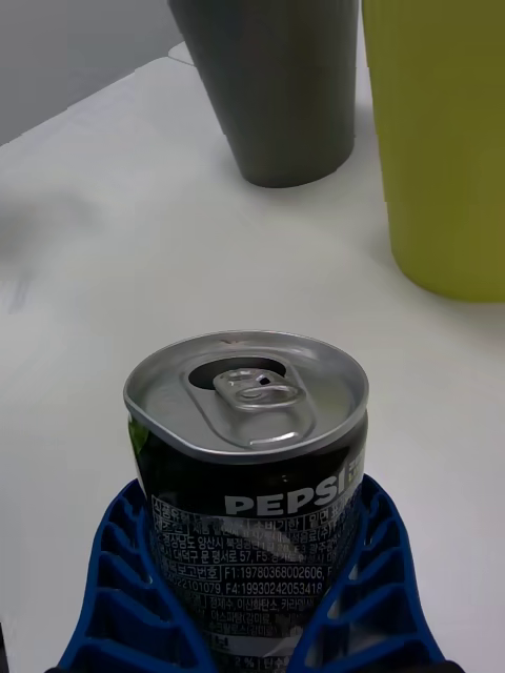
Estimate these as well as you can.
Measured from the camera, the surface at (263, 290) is 0.421 meters away.
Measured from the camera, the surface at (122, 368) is 0.409 meters away.
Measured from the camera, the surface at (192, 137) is 0.659 meters away.
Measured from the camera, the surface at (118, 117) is 0.788 meters away.
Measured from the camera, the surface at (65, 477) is 0.346 meters away.
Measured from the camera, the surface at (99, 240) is 0.558 meters away.
